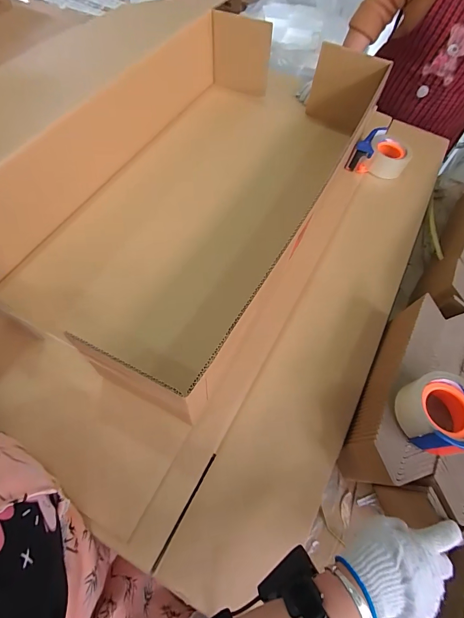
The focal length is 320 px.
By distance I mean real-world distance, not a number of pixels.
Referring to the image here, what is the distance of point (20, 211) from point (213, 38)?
71.0 cm

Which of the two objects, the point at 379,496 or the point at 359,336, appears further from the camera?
the point at 359,336

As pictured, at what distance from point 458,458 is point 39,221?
3.123ft

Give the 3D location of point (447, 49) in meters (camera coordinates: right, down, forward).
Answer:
(0.556, -0.673, 0.879)

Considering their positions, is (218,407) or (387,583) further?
(218,407)

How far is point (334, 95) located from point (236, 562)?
1067 mm

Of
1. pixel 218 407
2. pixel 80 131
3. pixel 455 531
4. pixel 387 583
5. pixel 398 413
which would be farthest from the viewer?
pixel 80 131

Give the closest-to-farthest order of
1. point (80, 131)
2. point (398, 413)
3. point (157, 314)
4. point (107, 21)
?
point (398, 413), point (157, 314), point (80, 131), point (107, 21)

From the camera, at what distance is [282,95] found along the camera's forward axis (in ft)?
3.377

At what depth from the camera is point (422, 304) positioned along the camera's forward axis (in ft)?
1.849

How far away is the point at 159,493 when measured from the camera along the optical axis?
471 mm

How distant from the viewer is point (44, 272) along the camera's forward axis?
2.128ft

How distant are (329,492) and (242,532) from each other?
19.7 cm

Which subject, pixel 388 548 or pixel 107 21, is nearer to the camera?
pixel 388 548

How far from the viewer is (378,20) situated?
3.106 feet

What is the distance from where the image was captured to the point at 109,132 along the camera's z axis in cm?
70.3

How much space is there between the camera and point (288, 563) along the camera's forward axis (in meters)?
0.381

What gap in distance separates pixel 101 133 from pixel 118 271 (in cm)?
30.7

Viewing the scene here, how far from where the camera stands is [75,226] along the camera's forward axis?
0.726 meters

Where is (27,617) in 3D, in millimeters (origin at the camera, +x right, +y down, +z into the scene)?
(-126, 190, 190)

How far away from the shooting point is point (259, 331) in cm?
59.3

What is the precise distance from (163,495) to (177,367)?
0.189 meters

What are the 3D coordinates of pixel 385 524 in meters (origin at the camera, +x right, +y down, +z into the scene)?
(0.178, 0.254, 0.378)
